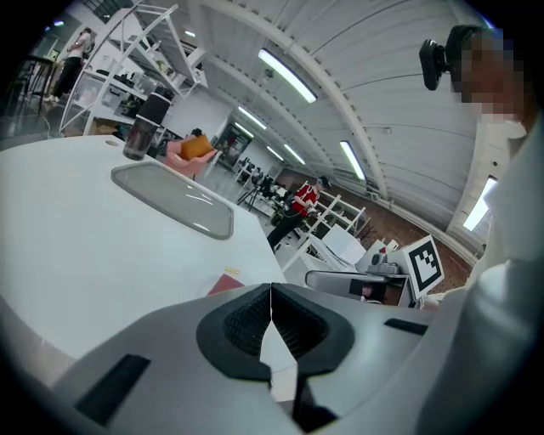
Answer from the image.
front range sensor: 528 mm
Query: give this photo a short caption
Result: gripper over a white table in a workshop
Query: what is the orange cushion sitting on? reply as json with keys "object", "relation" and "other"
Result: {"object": "orange cushion", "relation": "on", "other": "pink chair"}
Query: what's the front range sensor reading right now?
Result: 528 mm
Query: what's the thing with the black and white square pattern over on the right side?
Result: a fiducial marker board
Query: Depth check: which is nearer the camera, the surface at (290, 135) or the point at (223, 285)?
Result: the point at (223, 285)
